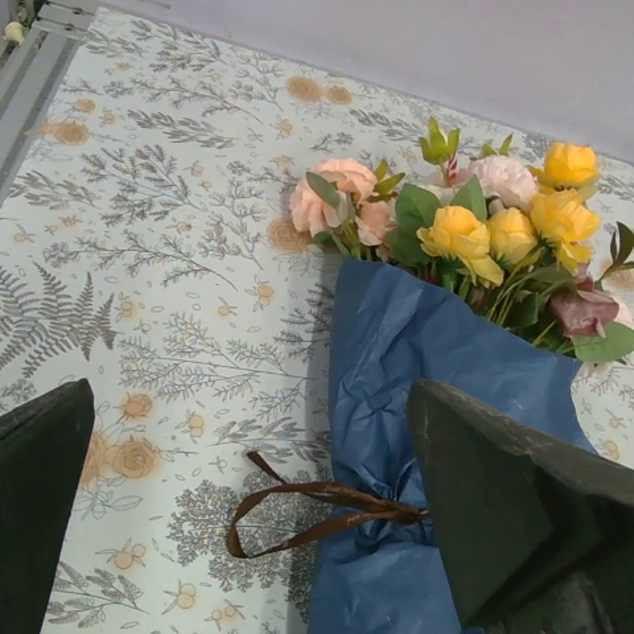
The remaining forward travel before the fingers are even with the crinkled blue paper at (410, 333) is 172 millimeters.
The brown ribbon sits 252 millimeters from the gripper's fingertips.
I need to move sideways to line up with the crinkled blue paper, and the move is 109 millimeters to the right.
